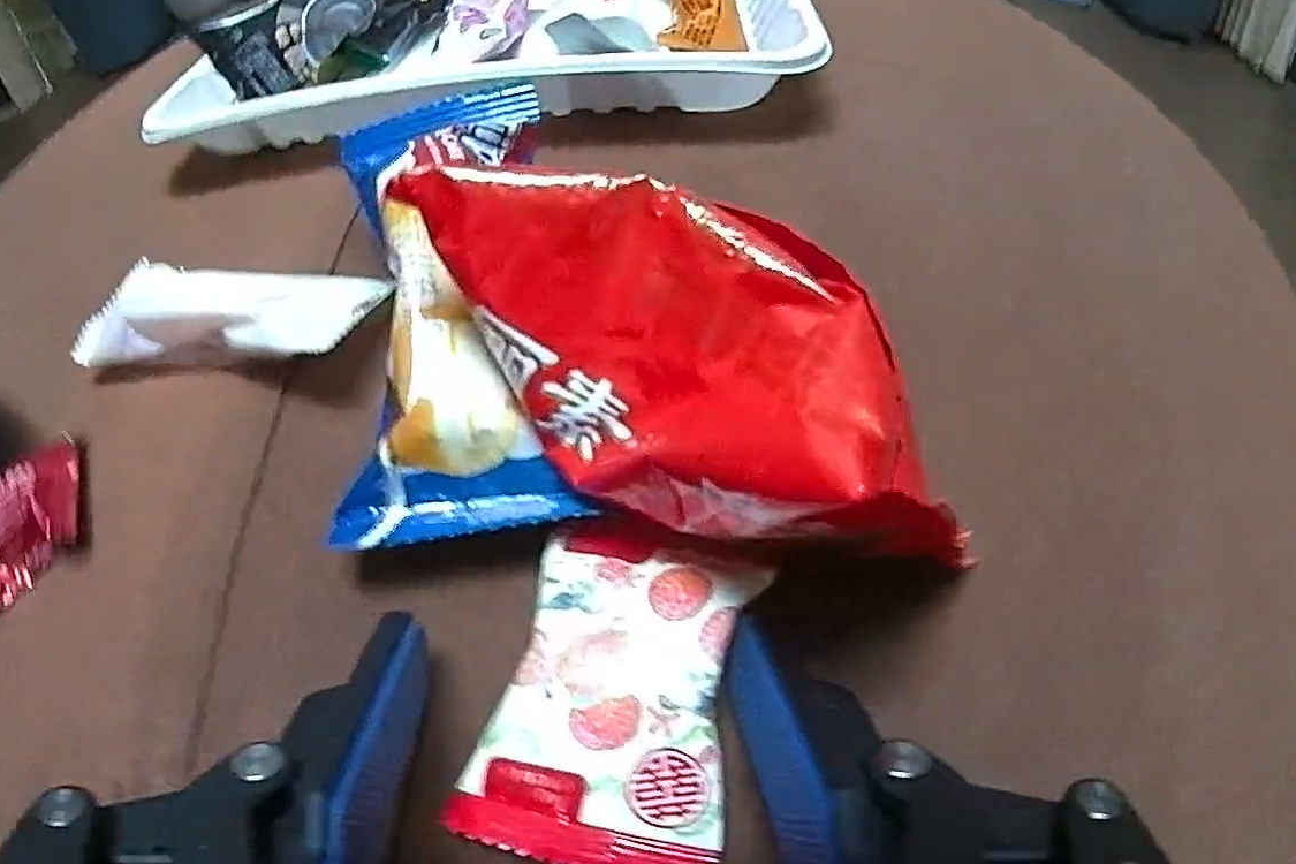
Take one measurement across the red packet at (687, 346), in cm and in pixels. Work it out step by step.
Physical size ~ 5.1 cm
Endpoints: (630, 510), (736, 208)
Size in pixels = sqrt((736 - 630)**2 + (510 - 208)**2) = 320 px
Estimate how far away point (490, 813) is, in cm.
10.3
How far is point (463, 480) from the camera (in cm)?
12.4
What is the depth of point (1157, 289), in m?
0.155
